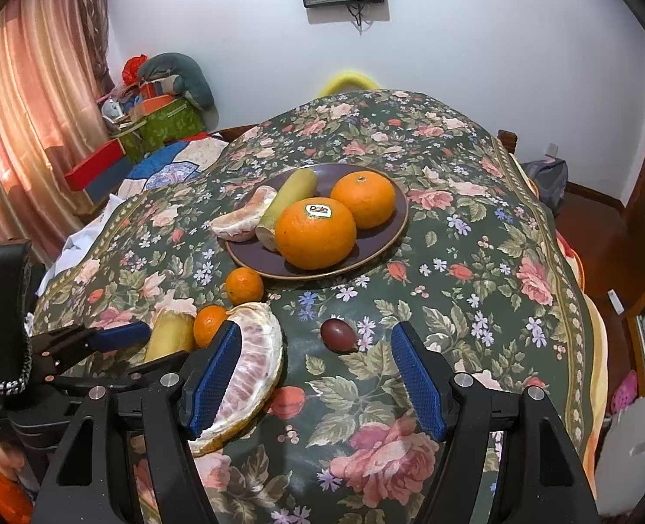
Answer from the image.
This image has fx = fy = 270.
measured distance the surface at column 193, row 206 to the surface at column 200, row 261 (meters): 0.11
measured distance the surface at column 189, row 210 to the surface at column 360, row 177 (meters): 0.23
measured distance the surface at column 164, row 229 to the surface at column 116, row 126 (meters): 1.62
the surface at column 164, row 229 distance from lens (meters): 0.30
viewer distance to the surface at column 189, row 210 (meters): 0.32
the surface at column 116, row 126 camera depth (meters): 1.16
